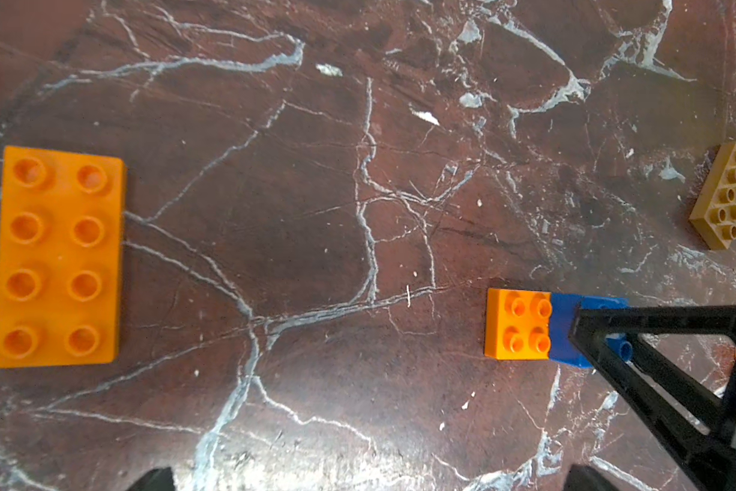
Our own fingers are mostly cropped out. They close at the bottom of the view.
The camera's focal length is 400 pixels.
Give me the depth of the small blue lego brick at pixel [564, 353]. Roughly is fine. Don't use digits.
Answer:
One hundred ninety-nine millimetres
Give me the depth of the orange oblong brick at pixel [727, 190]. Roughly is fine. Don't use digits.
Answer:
Two hundred sixty millimetres
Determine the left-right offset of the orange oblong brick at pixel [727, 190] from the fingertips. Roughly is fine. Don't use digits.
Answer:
Right by two hundred thirty-four millimetres
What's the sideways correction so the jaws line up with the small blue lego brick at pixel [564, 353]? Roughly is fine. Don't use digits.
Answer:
Right by ninety-seven millimetres
